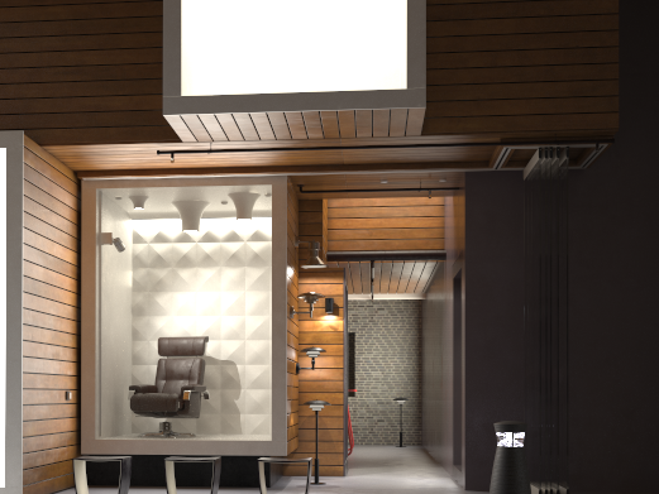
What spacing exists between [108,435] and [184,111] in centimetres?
396

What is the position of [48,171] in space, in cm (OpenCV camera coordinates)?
(-250, -68, 994)

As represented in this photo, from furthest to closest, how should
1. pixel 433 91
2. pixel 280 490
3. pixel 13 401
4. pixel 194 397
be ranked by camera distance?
pixel 194 397, pixel 280 490, pixel 433 91, pixel 13 401

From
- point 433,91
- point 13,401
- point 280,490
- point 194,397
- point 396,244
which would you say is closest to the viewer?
point 13,401

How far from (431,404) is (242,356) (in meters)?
4.92

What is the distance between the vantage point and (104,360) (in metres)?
11.1

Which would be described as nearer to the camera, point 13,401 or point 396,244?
point 13,401

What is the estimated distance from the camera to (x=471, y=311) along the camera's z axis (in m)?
10.8

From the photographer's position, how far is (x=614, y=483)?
10.5 m

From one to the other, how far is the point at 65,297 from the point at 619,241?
17.1 feet

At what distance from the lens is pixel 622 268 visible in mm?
10792

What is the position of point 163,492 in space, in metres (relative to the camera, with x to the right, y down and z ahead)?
(-1.52, 2.26, 10.11)

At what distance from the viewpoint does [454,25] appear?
9.70m

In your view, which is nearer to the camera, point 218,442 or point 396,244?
point 218,442

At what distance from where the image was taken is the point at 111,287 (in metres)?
11.5

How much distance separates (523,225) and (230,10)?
3.38 meters

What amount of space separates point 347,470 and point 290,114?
5.74 metres

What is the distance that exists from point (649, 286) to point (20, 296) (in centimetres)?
575

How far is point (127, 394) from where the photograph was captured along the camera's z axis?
12.1m

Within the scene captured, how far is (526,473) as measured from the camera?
9185 millimetres

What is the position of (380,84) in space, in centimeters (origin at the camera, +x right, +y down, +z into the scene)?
(44, -146, 1047)

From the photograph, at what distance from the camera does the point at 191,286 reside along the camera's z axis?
12.5 metres
